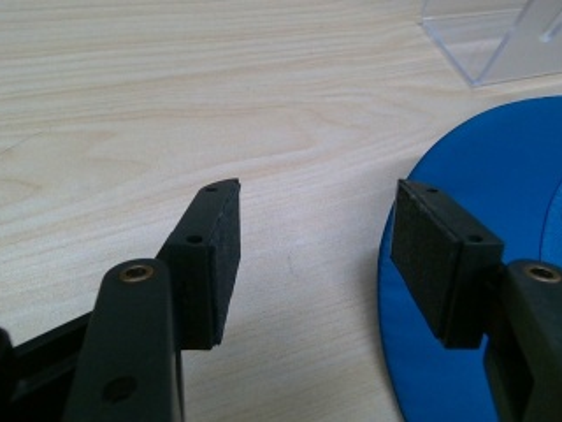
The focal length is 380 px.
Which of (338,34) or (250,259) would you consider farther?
(338,34)

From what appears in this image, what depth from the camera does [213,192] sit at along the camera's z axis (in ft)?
0.330

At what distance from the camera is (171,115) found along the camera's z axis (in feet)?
0.584

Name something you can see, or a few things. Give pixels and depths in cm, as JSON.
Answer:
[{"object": "blue cap", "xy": [538, 201], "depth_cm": 14.3}]

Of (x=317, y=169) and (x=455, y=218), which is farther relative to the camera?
(x=317, y=169)

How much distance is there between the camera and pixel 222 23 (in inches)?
8.65

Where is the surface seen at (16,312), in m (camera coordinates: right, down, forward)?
(-0.086, 0.033, 0.126)

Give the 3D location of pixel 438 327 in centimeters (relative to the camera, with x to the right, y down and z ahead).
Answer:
(3.4, 2.6, 8.2)

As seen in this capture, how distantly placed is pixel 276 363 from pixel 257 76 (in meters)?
0.141

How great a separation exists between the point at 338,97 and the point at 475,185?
3.48 inches

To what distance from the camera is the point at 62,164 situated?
0.158 m

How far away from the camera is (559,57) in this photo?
0.211 m

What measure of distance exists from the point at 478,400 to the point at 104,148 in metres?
0.166

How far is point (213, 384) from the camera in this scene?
0.120m

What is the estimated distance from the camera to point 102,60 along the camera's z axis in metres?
0.193

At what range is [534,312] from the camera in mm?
60

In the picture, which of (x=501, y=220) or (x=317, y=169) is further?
(x=317, y=169)
